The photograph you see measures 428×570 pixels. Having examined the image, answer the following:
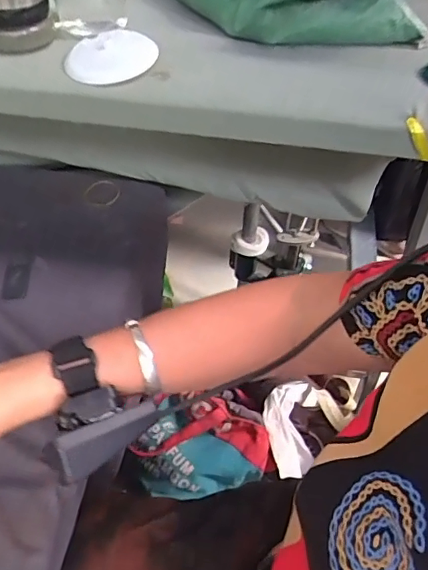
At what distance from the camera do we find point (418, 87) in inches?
17.25

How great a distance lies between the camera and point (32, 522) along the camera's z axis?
1.208 ft

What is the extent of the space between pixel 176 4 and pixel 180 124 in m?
0.199

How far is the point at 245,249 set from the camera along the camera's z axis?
953 millimetres

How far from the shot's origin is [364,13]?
48.2 centimetres

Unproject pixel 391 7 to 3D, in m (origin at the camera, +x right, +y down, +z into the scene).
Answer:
(0.164, -0.255, 0.484)

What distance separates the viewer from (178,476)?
766mm

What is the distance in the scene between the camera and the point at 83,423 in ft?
1.041

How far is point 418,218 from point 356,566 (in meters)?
0.490

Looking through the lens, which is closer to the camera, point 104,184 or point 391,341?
point 391,341

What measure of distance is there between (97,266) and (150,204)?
6.47 inches

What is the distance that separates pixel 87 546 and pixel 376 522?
0.885 feet

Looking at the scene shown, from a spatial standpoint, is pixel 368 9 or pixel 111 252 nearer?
pixel 368 9

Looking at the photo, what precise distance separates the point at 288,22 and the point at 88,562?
0.493 metres

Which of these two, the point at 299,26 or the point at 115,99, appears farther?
the point at 299,26

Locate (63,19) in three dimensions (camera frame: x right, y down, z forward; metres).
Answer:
(-0.139, -0.246, 0.507)

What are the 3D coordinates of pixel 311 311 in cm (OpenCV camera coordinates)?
(6.9, 1.9, 36.1)

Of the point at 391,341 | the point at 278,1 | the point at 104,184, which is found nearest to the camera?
the point at 391,341

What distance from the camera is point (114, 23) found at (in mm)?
515

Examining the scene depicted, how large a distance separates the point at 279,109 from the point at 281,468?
0.577 meters

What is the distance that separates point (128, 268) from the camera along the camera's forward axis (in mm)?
561

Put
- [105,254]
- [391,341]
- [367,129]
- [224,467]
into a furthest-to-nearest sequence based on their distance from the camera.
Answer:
[224,467] > [105,254] > [367,129] > [391,341]

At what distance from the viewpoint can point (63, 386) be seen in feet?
1.078
